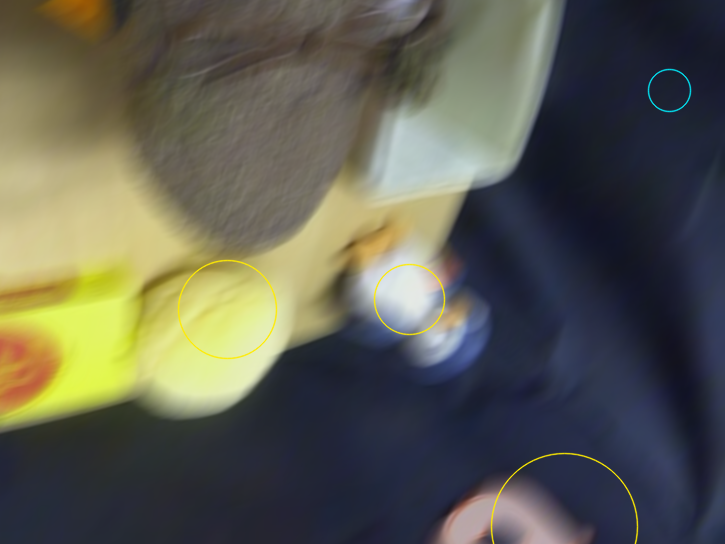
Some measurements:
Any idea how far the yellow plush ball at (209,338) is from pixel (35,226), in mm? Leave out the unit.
189
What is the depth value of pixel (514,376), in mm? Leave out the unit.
1053
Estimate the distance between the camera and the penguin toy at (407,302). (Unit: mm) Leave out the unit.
632
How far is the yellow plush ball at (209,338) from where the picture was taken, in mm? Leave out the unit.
419
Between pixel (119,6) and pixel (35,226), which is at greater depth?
pixel (35,226)
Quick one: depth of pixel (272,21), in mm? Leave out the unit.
110
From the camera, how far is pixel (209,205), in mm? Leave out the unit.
161
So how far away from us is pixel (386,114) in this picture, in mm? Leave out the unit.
275
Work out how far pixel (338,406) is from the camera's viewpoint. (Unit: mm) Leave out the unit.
821
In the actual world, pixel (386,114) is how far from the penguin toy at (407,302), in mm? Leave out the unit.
387
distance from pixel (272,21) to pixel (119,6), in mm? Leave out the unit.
41
